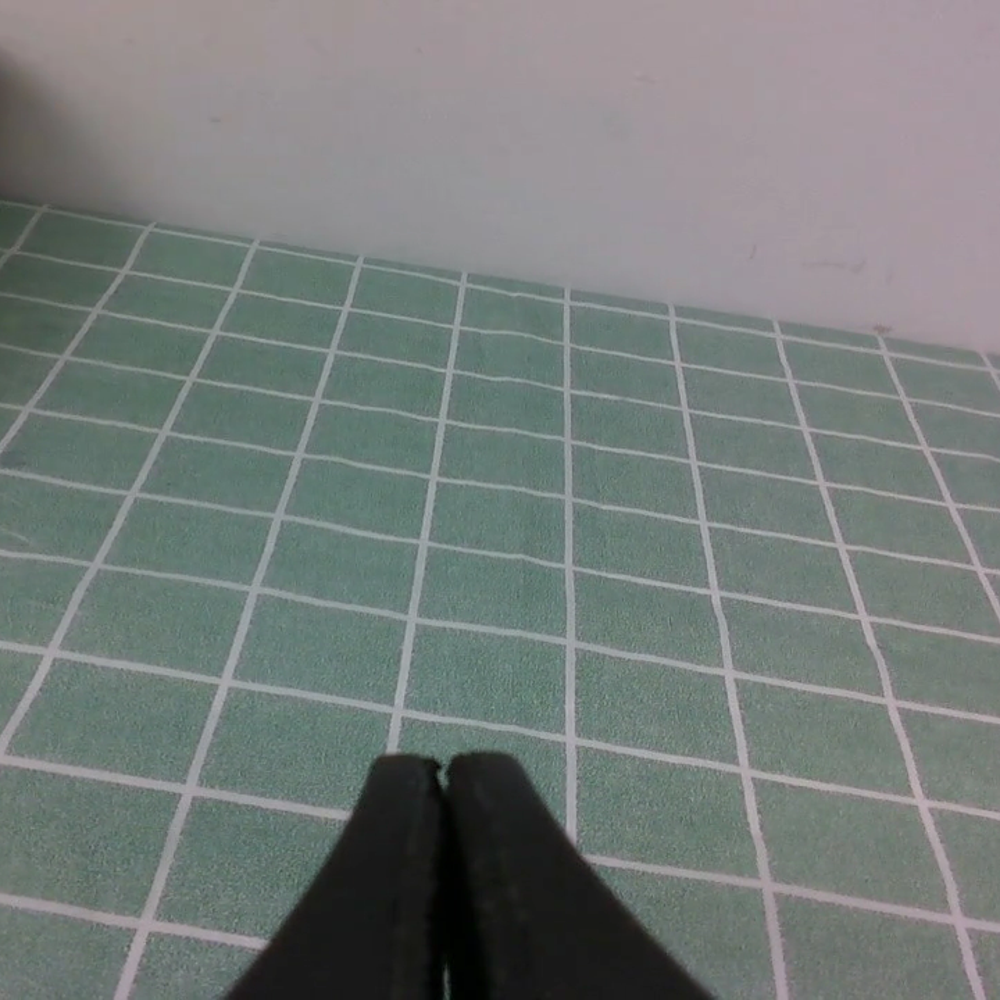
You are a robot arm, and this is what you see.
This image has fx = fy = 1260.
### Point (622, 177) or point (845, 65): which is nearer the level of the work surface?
It's point (622, 177).

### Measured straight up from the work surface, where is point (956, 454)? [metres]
It's 0.000 m up.

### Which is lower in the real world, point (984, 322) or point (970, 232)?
Point (984, 322) is lower.

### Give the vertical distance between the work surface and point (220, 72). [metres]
It's 0.072 m up.

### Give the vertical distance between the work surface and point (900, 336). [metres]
It's 0.000 m up.

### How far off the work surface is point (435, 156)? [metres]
Its height is 0.051 m.

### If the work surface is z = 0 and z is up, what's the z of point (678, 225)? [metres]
It's 0.038 m up.

